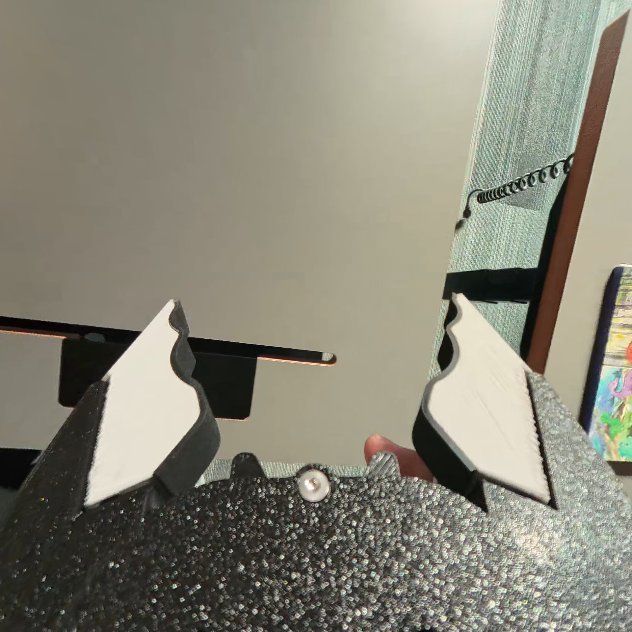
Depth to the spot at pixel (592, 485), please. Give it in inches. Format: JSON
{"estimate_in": 2.2}
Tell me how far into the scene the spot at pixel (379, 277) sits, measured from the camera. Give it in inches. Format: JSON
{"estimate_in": 15.7}
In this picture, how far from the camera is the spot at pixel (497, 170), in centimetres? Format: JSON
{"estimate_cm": 115.5}
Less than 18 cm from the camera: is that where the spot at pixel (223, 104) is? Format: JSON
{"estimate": false}
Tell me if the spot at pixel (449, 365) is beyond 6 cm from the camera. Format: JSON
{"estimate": true}
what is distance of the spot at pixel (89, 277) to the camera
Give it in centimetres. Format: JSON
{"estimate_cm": 34.9}
